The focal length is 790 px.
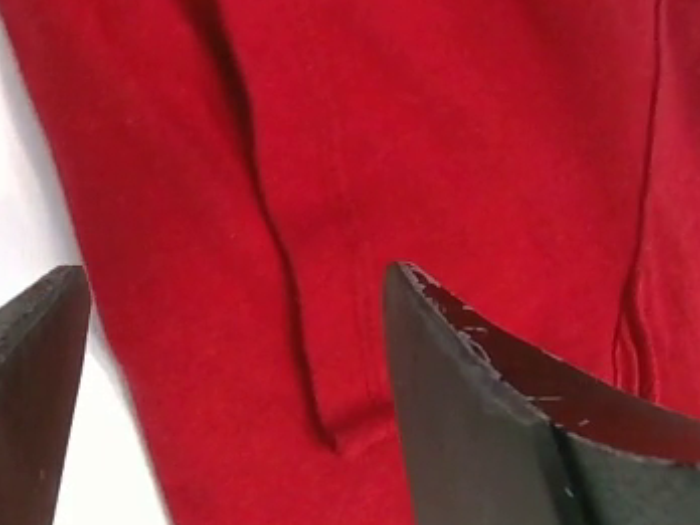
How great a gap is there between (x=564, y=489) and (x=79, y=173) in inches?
5.21

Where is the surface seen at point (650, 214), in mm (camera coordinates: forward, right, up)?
(278, 102, 17)

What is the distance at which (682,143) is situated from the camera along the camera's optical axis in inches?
11.34

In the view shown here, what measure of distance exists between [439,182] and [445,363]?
12.0 cm

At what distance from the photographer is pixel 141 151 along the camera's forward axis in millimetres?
176

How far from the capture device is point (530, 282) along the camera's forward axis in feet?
0.823

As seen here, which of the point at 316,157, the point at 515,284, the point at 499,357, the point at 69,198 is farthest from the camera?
the point at 515,284

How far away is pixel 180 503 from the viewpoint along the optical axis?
0.649 feet

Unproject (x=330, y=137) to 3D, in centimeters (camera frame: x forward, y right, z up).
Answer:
(20.3, -0.5, 3.3)

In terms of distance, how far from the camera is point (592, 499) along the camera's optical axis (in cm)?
6.7

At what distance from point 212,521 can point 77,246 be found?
79mm

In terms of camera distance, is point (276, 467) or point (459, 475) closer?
point (459, 475)

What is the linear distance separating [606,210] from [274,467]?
139mm

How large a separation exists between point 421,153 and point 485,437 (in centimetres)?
13.5

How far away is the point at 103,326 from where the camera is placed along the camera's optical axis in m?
0.179

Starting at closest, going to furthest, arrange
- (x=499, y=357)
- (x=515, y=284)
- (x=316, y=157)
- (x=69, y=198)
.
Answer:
(x=499, y=357)
(x=69, y=198)
(x=316, y=157)
(x=515, y=284)

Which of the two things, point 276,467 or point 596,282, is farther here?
point 596,282

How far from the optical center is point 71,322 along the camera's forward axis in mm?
131

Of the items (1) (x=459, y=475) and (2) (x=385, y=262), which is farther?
(2) (x=385, y=262)

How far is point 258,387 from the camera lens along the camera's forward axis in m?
0.202

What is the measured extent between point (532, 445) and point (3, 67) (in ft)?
0.464

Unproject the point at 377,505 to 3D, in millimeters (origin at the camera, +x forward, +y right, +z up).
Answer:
(232, 7, -69)

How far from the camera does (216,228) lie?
7.46 inches
